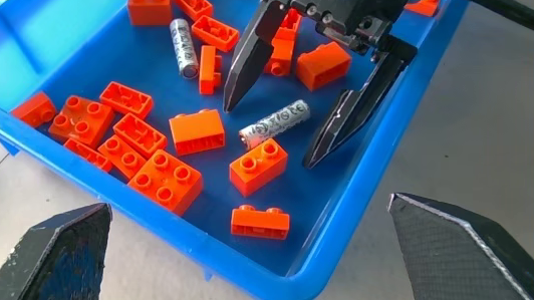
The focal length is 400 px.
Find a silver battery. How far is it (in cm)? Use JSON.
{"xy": [281, 120], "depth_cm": 23.0}
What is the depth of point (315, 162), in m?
0.218
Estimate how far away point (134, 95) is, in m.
0.249
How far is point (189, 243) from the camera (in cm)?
15.9
